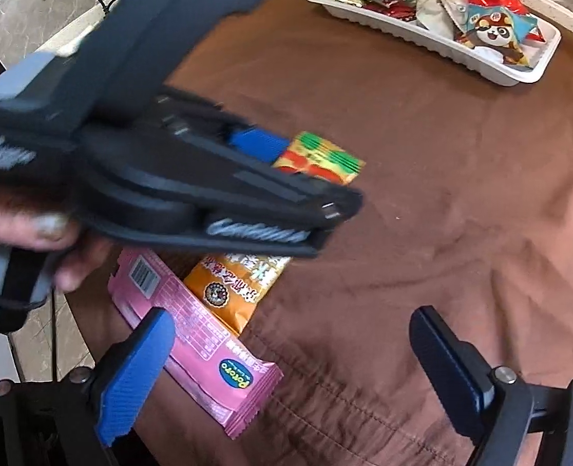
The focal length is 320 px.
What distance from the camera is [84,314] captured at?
174 mm

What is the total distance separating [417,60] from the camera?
243 millimetres

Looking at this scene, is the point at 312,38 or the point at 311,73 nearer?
the point at 311,73

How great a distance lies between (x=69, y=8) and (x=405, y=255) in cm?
74.4

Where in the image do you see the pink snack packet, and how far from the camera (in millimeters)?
[197, 345], 140 millimeters

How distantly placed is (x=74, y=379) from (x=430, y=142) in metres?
0.231

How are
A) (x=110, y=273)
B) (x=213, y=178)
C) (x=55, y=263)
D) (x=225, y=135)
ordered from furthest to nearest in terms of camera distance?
(x=110, y=273) → (x=225, y=135) → (x=55, y=263) → (x=213, y=178)

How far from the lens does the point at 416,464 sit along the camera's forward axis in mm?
110

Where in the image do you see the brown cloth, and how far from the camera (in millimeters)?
[470, 185], 175 millimeters

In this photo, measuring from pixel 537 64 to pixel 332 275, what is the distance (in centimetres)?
26.3

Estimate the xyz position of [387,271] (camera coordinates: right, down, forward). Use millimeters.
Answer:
(54, 21, 160)

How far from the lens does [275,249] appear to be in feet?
0.302

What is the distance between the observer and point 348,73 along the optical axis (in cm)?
24.4

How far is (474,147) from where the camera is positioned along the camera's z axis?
0.619 feet

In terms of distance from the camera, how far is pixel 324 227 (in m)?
0.099

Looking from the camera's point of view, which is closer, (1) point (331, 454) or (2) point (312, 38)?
(1) point (331, 454)

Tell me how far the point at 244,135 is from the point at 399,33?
0.734 feet

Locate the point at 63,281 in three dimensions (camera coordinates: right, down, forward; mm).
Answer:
(-92, 21, 104)

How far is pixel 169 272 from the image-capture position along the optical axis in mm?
157
